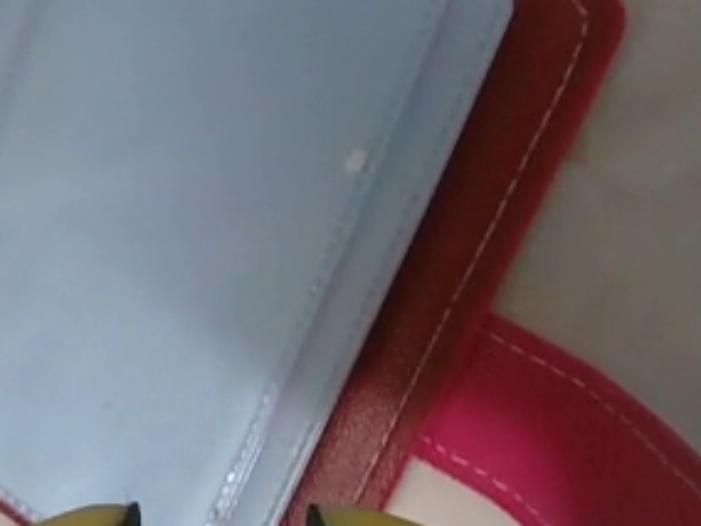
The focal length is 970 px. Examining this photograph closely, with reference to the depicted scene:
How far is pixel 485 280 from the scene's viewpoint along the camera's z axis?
122mm

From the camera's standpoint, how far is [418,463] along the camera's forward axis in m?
0.13

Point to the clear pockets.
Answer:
(48, 127)

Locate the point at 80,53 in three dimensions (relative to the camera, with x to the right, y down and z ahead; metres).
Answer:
(-0.037, -0.029, 0.127)

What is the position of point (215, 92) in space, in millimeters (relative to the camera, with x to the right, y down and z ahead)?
(-17, -22, 122)

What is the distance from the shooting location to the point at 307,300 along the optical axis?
121 mm

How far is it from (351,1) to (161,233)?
39 millimetres

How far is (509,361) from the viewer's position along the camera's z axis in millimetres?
125

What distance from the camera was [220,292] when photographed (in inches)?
4.91

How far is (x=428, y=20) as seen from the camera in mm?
113

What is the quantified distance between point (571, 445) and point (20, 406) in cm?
7.5

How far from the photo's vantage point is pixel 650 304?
121mm

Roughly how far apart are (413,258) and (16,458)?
6.5 centimetres

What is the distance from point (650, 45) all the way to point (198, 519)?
0.269 feet

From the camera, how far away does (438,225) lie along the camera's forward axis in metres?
0.12
